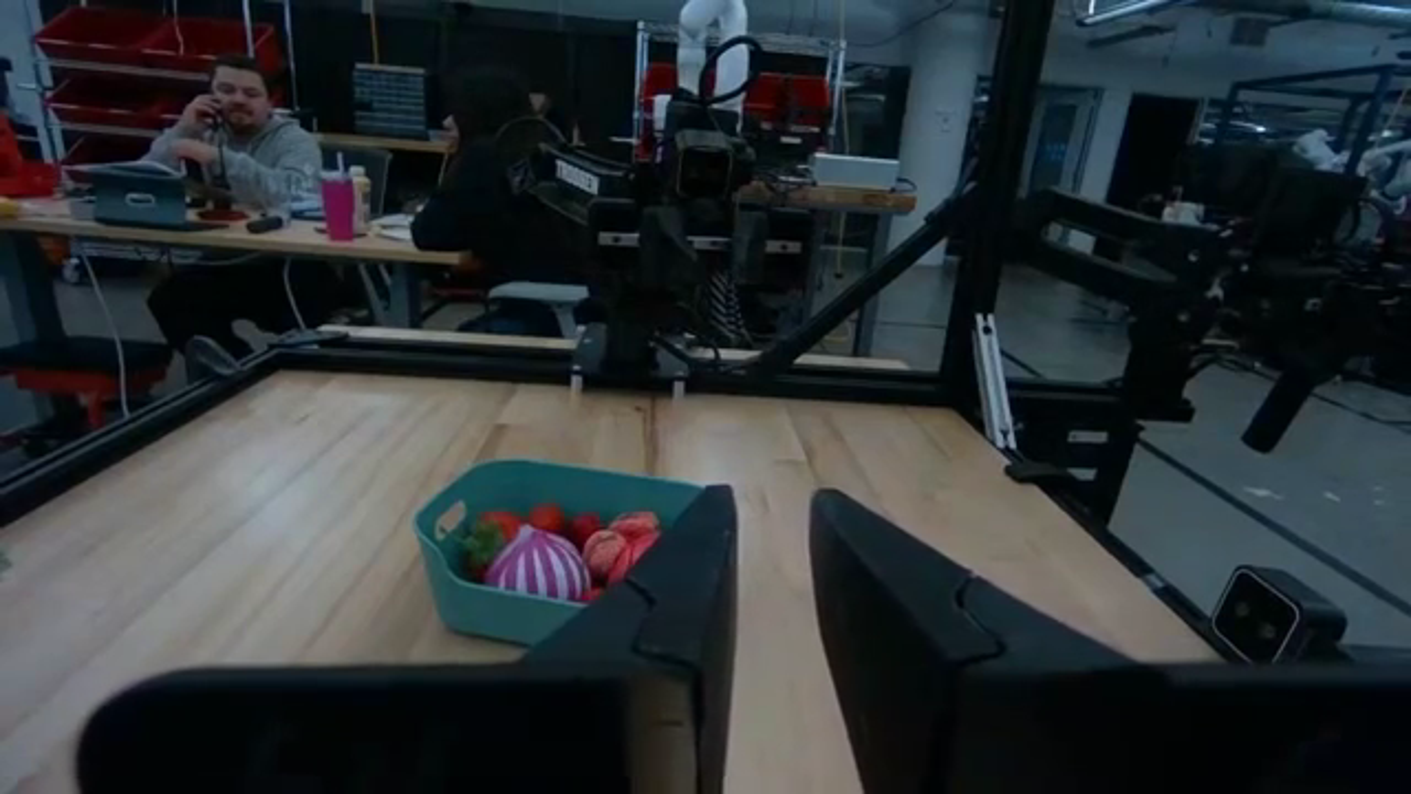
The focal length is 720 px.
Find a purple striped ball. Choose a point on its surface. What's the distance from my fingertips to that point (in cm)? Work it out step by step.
Where the fingertips would meet: at (776, 529), depth ≈ 11.0 cm
Purple striped ball: at (536, 570), depth ≈ 36.7 cm
Forward = object depth - fingertip depth = 36.7 - 11.0 = 25.7 cm
Right of the fingertips ≈ -9.9 cm
Down from the fingertips ≈ 6.6 cm
Straight-line distance = √(forward² + right² + down²) = √(25.7² + (-9.9)² + 6.6²) = 28.3 cm
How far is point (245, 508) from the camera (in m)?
0.475
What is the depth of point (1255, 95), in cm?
415.6
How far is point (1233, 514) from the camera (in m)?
2.383
